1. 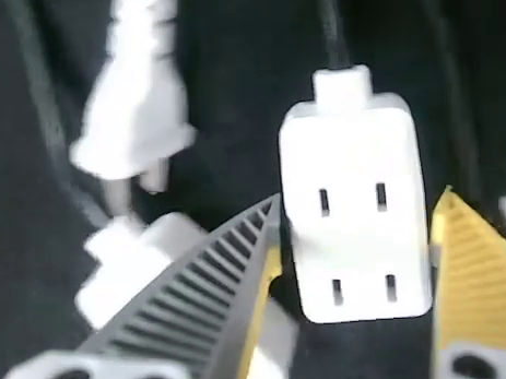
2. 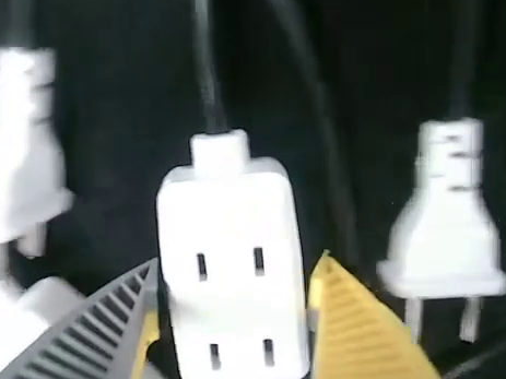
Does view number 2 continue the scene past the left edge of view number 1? No
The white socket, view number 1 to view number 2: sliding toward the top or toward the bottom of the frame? Toward the bottom
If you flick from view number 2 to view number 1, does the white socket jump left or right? Right
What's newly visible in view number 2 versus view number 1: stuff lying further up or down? Up
